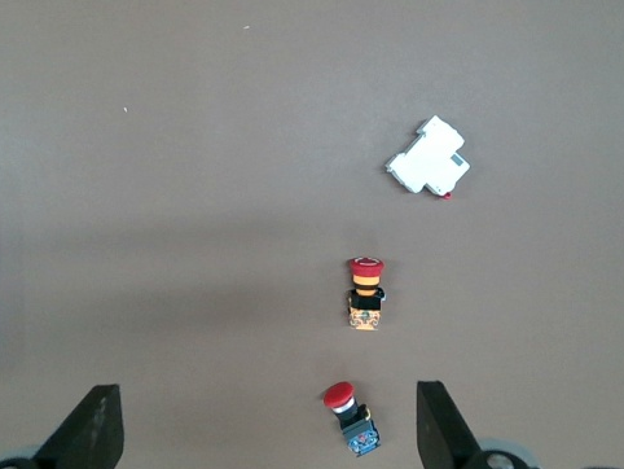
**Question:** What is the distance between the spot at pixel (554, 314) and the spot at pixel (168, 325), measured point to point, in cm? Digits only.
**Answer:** 45.6

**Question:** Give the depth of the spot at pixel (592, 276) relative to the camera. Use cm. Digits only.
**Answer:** 59.1

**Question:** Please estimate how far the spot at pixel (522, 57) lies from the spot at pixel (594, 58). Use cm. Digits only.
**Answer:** 8.2

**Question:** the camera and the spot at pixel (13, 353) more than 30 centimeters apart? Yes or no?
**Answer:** yes

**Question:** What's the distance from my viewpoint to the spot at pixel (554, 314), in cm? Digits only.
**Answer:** 59.7

